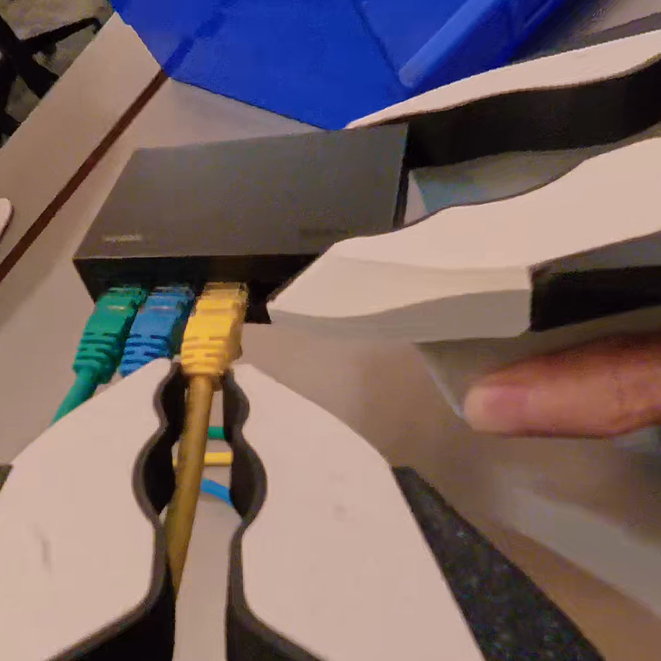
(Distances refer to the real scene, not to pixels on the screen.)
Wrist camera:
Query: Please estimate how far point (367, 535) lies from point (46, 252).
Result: A straight line from point (367, 535) to point (46, 252) would be 42cm long.
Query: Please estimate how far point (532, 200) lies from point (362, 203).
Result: A straight line from point (532, 200) to point (362, 203) would be 4cm long.
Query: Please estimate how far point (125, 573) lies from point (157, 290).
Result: A straight line from point (125, 573) to point (157, 290) would be 10cm long.
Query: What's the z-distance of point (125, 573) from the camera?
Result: The image puts point (125, 573) at a depth of 7cm.
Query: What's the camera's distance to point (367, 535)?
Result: Relative to the camera, point (367, 535) sits at a depth of 8cm.
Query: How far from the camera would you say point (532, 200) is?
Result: The camera sees point (532, 200) at a depth of 13cm.
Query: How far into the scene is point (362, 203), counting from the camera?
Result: The z-distance from the camera to point (362, 203) is 15cm.
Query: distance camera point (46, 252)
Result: Looking through the camera, point (46, 252) is about 43cm away.
